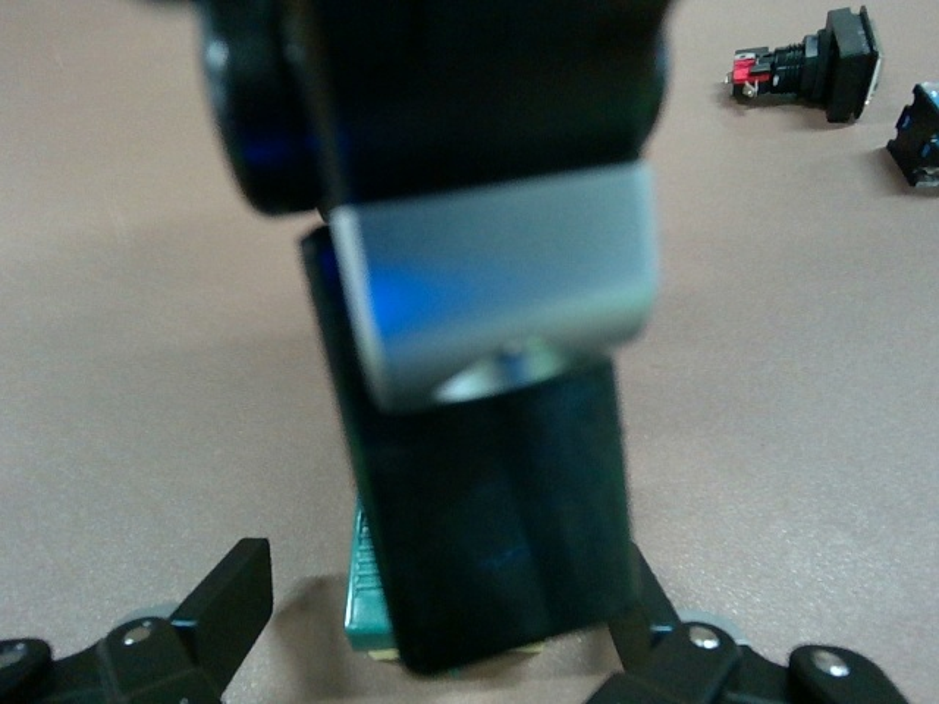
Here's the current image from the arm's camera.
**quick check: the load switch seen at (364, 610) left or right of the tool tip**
Left.

